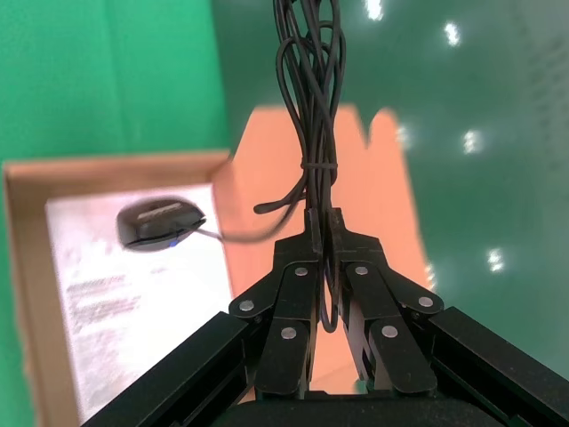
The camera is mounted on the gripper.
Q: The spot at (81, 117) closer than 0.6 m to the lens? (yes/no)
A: yes
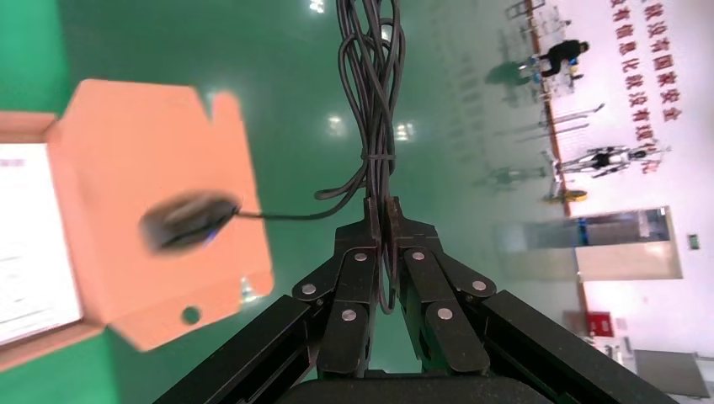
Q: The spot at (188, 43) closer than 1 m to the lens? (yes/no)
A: yes
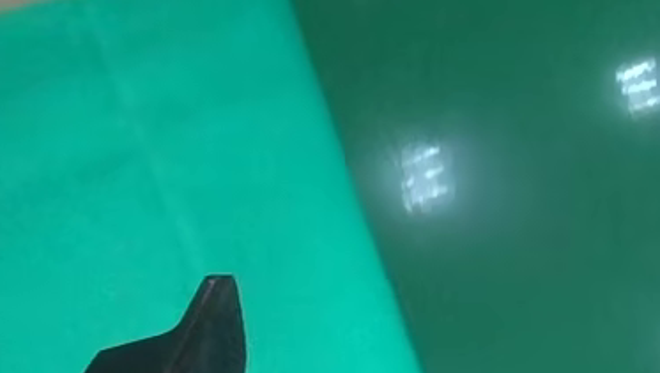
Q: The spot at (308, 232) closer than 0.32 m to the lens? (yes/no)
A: no
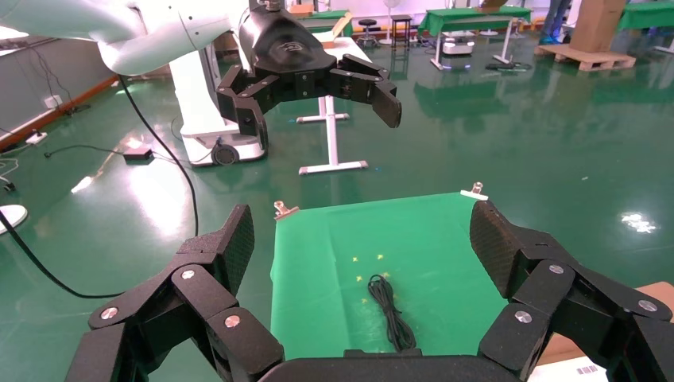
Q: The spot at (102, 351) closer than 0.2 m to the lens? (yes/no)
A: yes
